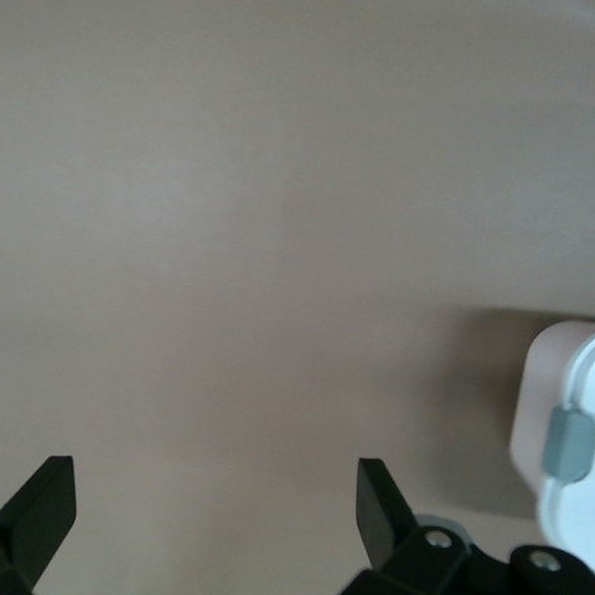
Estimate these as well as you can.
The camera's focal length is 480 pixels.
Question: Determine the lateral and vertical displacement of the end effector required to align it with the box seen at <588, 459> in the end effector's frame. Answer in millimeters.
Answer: Move the gripper 310 mm right and 97 mm down.

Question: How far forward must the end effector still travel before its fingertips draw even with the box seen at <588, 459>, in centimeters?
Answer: Close to 24.6 cm.

